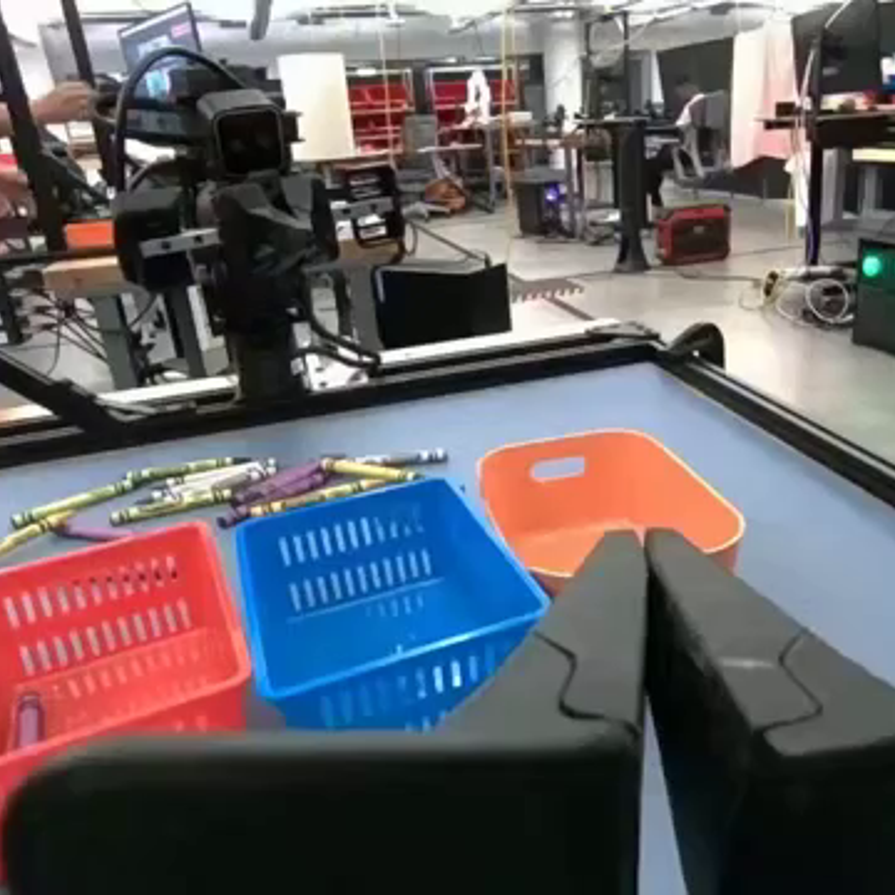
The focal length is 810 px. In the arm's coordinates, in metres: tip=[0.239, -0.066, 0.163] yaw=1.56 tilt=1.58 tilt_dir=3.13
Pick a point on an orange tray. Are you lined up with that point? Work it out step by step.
Orange tray: at (578, 486)
Where the gripper would land if lowered straight down: below the image
Gap right in the image ≈ -0.011 m
Gap up in the image ≈ 0.349 m
Image right, in the arm's axes = (cos(yaw), sin(yaw)) = (cos(1.56), sin(1.56)) = (0.011, 1.000)
Image up, in the arm's axes = (-sin(yaw), cos(yaw)) = (-1.000, 0.011)
Move = gap right * image right + gap up * image up = -0.011 * (0.011, 1.000) + 0.349 * (-1.000, 0.011) = (-0.349, -0.007) m
Goal = tip + move = (0.239, -0.066) + (-0.349, -0.007) = (-0.110, -0.073) m
Length of the move = sqrt((-0.349)^2 + (-0.007)^2) = 0.349 m
Lined up (within 0.02 m)? 0.349 >= 0.02, so no
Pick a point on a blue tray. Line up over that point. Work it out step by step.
Blue tray: at (396, 605)
Where the gripper would land if lowered straight down: below the image
Gap right in the image ≈ -0.109 m
Gap up in the image ≈ 0.274 m
Image right, in the arm's axes = (cos(yaw), sin(yaw)) = (cos(1.56), sin(1.56)) = (0.011, 1.000)
Image up, in the arm's axes = (-sin(yaw), cos(yaw)) = (-1.000, 0.011)
Move = gap right * image right + gap up * image up = -0.109 * (0.011, 1.000) + 0.274 * (-1.000, 0.011) = (-0.275, -0.106) m
Goal = tip + move = (0.239, -0.066) + (-0.275, -0.106) = (-0.036, -0.172) m
Length of the move = sqrt((-0.275)^2 + (-0.106)^2) = 0.295 m
Lined up before the move (within 0.02 m)? 0.295 >= 0.02, so no
